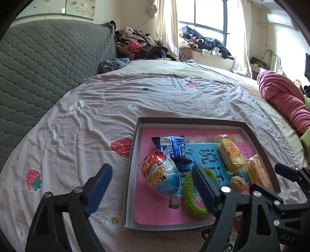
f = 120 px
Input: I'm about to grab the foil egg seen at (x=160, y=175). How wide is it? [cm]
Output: about 4.7 cm
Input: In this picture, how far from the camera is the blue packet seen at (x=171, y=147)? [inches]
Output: about 8.6 in
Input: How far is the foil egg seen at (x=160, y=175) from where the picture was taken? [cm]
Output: about 15.0 cm
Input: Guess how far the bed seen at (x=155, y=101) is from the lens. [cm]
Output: about 38.1 cm
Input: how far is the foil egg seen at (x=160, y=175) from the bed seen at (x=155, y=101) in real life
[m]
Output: about 0.281 m
